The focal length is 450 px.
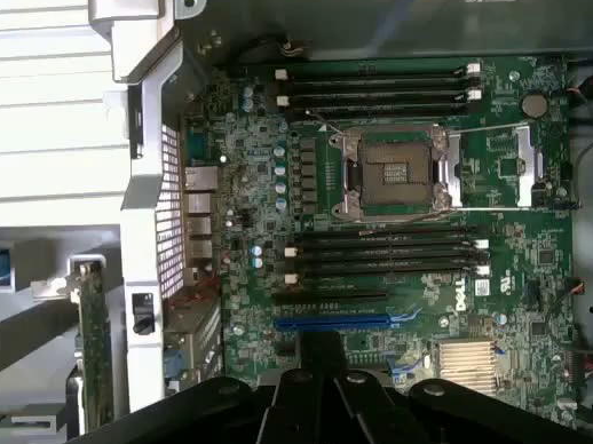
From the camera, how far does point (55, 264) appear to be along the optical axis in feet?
1.217

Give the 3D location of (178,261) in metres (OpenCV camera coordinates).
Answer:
(-0.080, 0.027, 0.304)

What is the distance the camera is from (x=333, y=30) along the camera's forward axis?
29.1 cm

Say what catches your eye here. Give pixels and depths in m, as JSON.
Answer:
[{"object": "ram", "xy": [388, 268], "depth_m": 0.362}]

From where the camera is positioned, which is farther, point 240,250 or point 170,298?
point 240,250

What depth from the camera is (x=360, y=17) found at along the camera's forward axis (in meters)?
0.269

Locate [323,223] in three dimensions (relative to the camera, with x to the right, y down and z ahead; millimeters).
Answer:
(21, 1, 361)

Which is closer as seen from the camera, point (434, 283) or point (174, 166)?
point (174, 166)

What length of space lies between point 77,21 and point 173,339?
28.5 cm

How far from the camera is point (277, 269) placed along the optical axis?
362mm

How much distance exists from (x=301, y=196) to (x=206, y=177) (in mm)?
77

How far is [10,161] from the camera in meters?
0.373

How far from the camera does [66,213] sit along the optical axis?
37.6 centimetres

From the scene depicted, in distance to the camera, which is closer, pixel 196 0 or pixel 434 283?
pixel 196 0

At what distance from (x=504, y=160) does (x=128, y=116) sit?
0.285 meters

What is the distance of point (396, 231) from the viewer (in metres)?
0.361

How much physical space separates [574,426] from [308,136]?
1.050ft

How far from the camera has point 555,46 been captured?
13.32 inches
